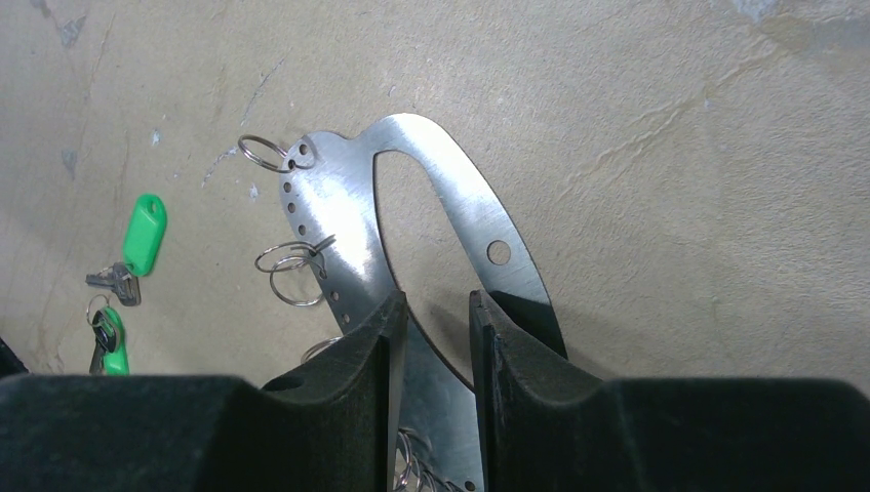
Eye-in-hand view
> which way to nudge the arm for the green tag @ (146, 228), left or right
With respect to the fingers, the green tag @ (146, 228) is located on the left.
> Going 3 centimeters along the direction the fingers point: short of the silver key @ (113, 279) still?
yep
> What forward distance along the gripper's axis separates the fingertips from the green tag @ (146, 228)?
Along the tool axis, the green tag @ (146, 228) sits beyond the tool tip by 7.0 centimeters.
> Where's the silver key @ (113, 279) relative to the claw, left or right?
The silver key @ (113, 279) lies to the gripper's left.
